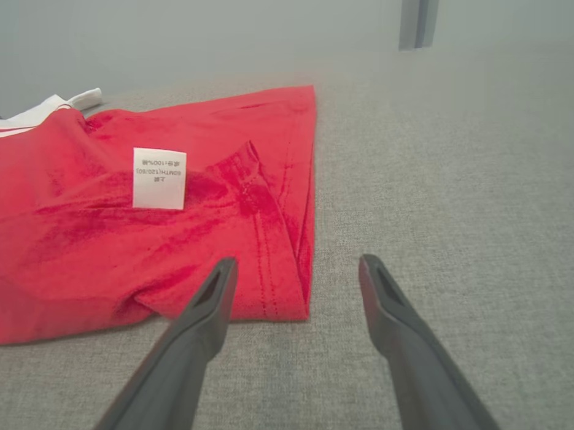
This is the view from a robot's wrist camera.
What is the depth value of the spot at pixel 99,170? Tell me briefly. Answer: The range from the camera to the spot at pixel 99,170 is 216 mm.
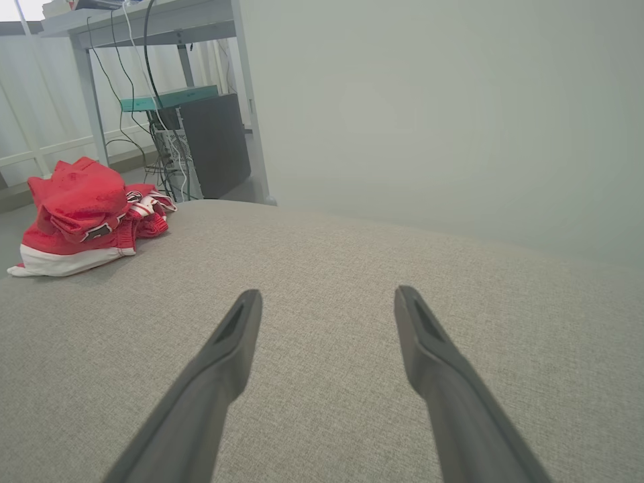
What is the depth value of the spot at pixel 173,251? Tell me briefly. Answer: The range from the camera to the spot at pixel 173,251 is 441 mm.
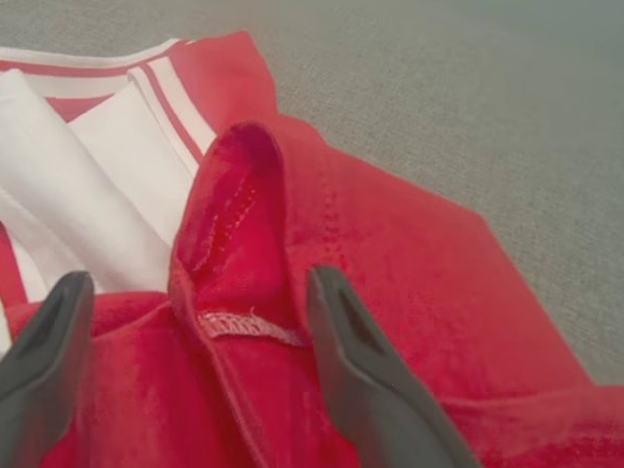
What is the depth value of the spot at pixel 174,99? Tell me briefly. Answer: The range from the camera to the spot at pixel 174,99 is 188 mm.
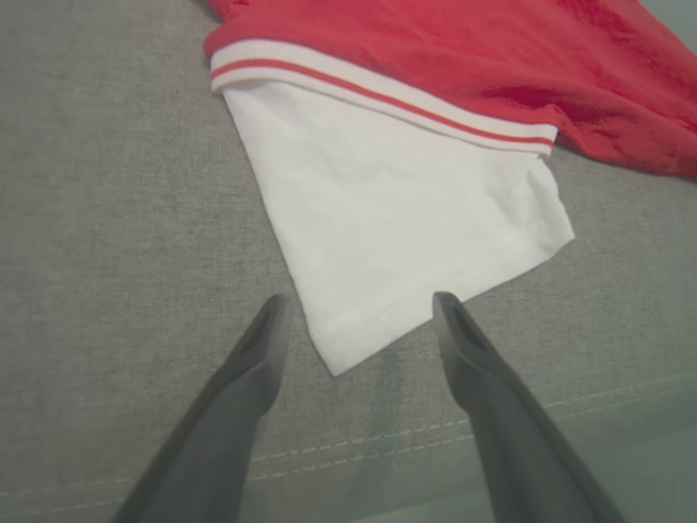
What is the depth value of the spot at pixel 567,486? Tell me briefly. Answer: The range from the camera to the spot at pixel 567,486 is 49 mm.
